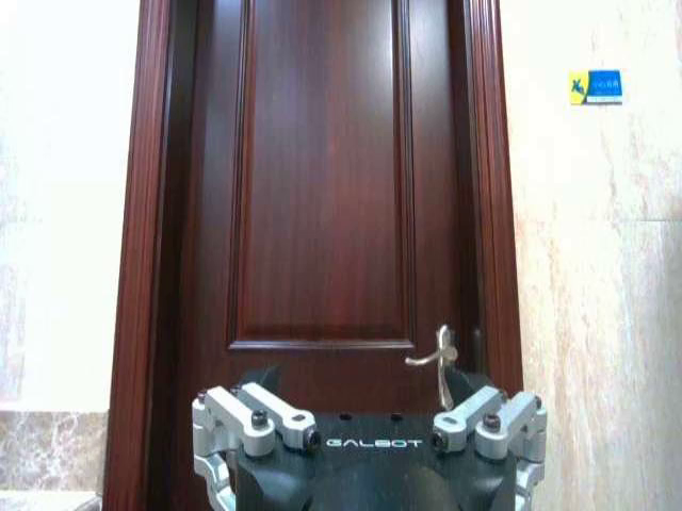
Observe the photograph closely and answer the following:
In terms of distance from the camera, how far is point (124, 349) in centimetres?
71.1

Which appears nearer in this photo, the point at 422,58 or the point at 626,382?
the point at 626,382

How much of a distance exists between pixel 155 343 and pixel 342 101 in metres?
0.624

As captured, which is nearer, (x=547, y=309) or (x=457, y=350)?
(x=547, y=309)

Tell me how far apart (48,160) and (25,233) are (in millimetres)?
135

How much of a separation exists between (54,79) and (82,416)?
602mm

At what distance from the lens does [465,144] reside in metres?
0.825

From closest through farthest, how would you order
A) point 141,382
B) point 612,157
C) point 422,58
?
point 141,382
point 612,157
point 422,58

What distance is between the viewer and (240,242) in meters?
0.856

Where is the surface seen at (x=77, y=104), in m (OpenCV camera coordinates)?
(-0.639, -0.274, 0.812)

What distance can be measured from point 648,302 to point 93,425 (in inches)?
46.34

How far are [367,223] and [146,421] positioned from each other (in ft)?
1.917

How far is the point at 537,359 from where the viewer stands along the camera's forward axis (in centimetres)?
72.3

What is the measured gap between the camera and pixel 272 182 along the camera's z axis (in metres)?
0.878

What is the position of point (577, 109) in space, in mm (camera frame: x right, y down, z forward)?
(536, -261, 796)

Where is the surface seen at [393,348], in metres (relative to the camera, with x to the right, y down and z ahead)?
(0.113, 0.160, 0.820)

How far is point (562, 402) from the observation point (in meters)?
0.711

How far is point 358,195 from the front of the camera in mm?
874

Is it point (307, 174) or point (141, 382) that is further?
point (307, 174)

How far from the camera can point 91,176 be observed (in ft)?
2.590

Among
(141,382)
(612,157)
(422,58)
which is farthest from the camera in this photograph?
(422,58)

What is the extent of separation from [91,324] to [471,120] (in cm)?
92.0

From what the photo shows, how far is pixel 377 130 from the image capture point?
35.27 inches
